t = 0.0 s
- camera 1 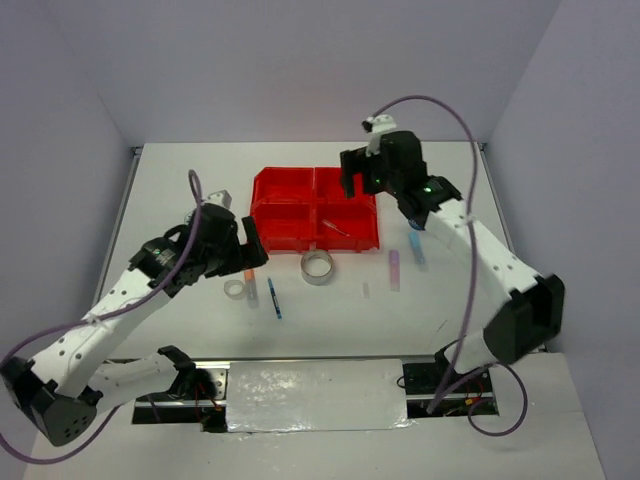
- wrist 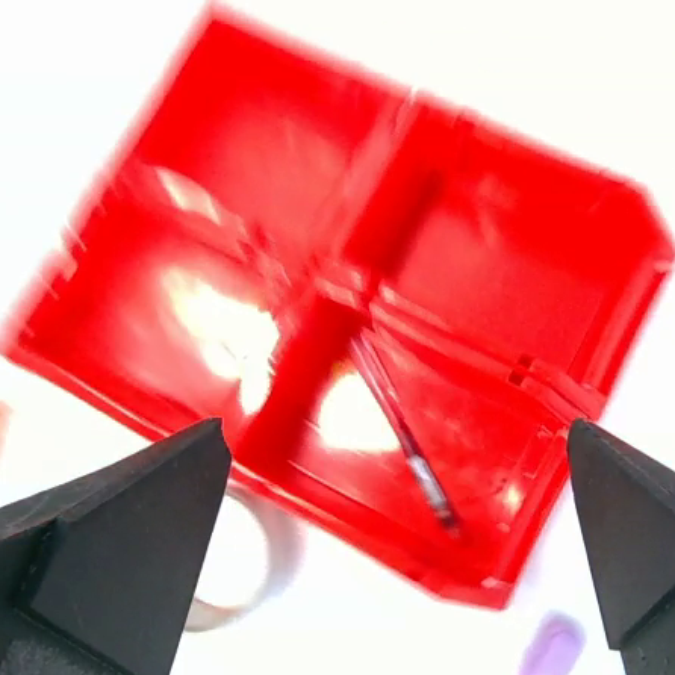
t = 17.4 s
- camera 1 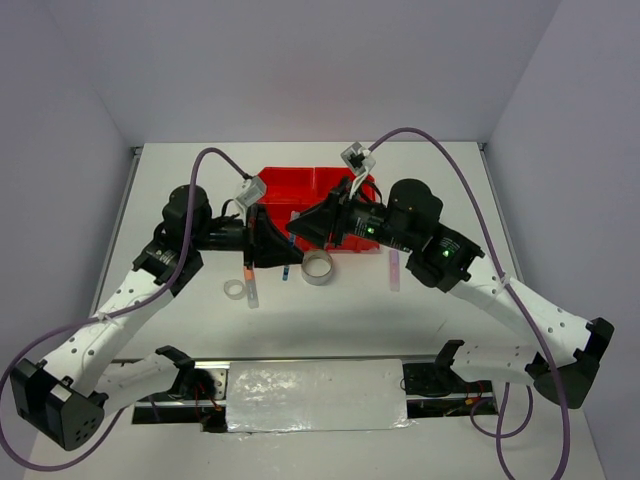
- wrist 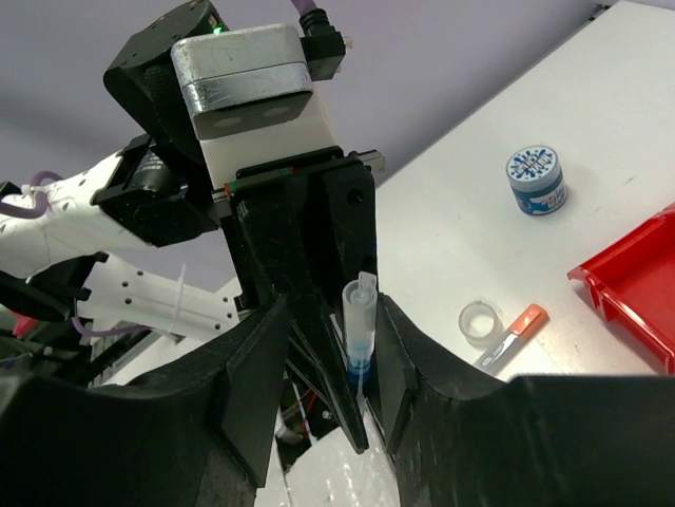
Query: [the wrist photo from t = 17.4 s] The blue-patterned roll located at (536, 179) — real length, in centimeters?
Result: 9.1
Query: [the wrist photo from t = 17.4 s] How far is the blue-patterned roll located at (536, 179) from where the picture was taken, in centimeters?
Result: 51.2
